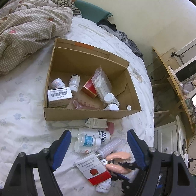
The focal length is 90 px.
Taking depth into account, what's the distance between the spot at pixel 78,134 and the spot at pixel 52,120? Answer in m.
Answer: ~0.079 m
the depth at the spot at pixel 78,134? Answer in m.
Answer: About 0.221 m.
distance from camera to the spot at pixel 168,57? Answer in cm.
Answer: Looks like 87.9 cm.
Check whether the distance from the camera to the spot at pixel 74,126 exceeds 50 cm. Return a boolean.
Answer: False
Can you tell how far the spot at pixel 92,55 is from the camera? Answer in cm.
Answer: Maybe 27.1 cm.
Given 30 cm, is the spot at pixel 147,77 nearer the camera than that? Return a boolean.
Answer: False
